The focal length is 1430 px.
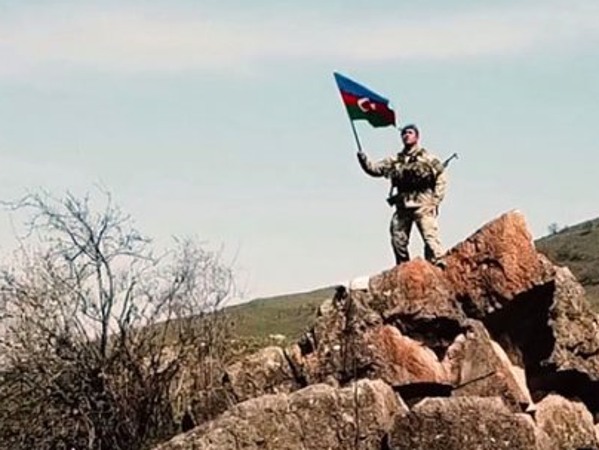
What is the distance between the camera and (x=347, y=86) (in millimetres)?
17508

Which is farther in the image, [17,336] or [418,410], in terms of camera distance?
[17,336]

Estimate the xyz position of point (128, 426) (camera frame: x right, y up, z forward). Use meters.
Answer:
(-2.28, -2.70, 19.47)

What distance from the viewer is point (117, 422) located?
19.6 m

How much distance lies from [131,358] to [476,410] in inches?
256

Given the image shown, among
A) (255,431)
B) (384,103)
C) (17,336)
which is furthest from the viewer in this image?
(17,336)

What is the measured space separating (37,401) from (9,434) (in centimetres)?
139

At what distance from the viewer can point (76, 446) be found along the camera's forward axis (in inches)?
831

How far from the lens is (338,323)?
15923 millimetres

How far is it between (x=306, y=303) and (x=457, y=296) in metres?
43.3

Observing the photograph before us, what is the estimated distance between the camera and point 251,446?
14366mm

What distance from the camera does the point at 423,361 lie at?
15.7 metres

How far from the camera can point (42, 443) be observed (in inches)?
845

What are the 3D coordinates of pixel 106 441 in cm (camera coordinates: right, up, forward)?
(-260, -293, 1969)

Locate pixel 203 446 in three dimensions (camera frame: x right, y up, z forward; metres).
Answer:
(-0.94, -2.19, 14.36)

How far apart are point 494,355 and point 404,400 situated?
4.03ft

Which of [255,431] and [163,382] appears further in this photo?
[163,382]

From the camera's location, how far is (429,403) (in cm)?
1494

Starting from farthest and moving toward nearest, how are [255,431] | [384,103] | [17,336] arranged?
[17,336] → [384,103] → [255,431]

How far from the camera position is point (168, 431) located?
19.3m

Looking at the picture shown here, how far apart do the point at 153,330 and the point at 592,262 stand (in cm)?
5718

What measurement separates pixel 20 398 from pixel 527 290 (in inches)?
332

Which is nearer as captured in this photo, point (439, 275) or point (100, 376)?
point (439, 275)
